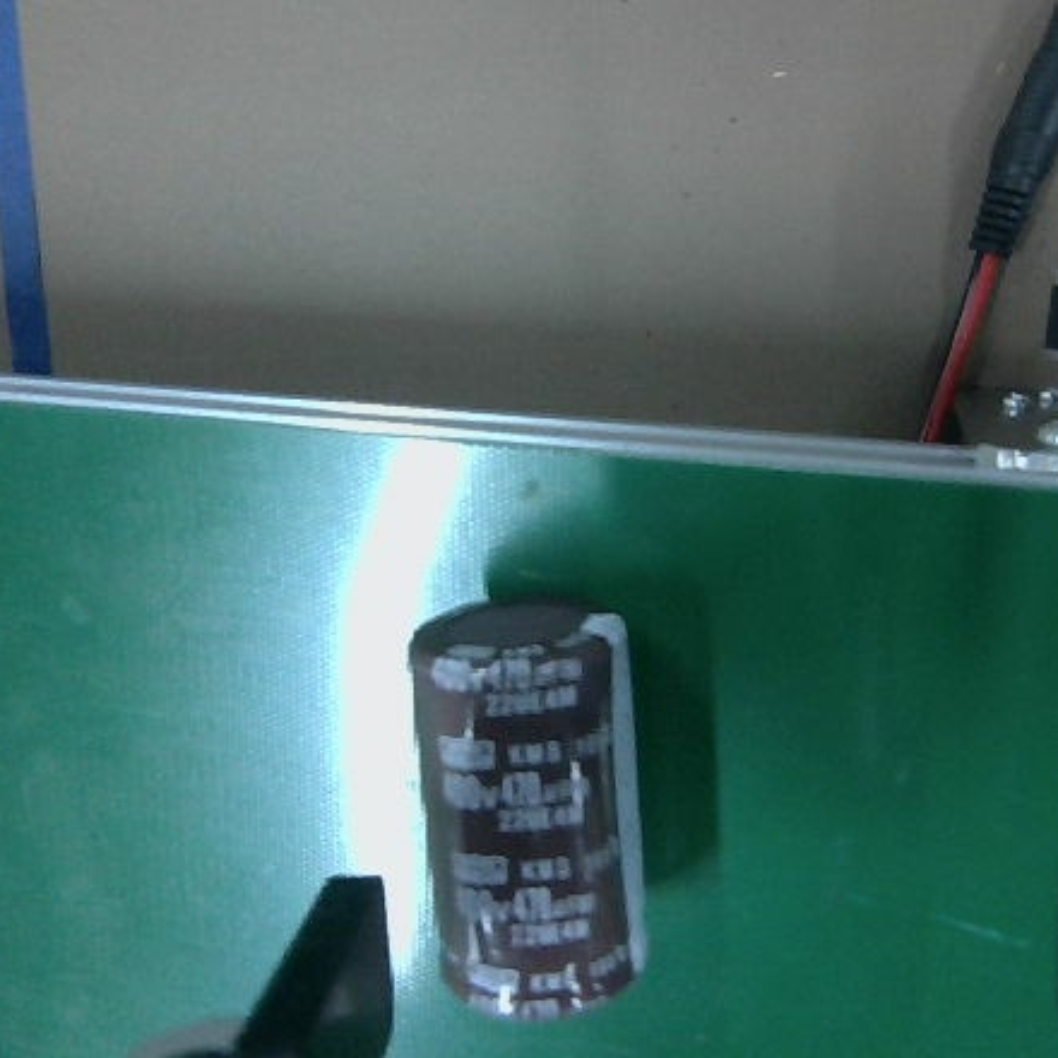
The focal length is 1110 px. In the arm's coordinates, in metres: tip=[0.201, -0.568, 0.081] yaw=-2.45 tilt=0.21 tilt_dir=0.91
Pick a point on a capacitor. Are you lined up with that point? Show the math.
Capacitor: pixel (522, 686)
Going straight down, the gripper lands at: (727, 853)
Error right in the picture ≈ -0.024 m
Error up in the picture ≈ 0.033 m
Picture right, in the arm's axes = (cos(yaw), sin(yaw)) = (cos(-2.45), sin(-2.45)) = (-0.770, -0.638)
Picture up, in the arm's axes = (-sin(yaw), cos(yaw)) = (0.638, -0.770)
Move = error right × picture right + error up × picture up = -0.024 × (-0.770, -0.638) + 0.033 × (0.638, -0.770) = (0.040, -0.010) m
New position = tip + move = (0.201, -0.568) + (0.040, -0.010) = (0.241, -0.578) m
Distance to move = √(0.040² + (-0.010)²) = 0.041 m
Lined up (within 0.02 m)? 0.041 ≥ 0.02, so no
